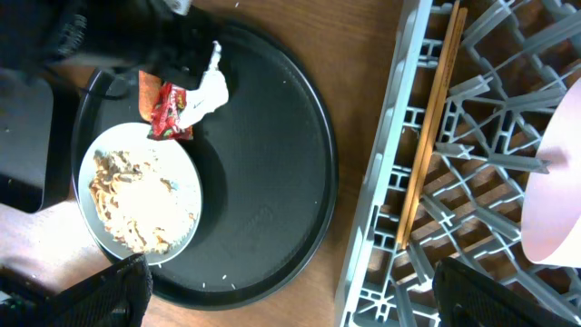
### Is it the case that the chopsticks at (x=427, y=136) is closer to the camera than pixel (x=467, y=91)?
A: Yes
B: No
B: No

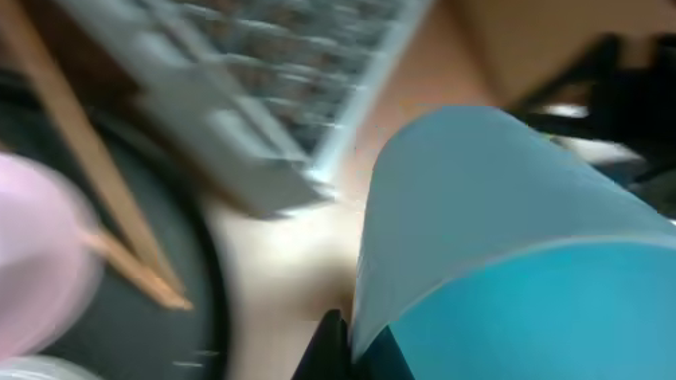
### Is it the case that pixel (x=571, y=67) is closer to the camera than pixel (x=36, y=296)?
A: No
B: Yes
B: Yes

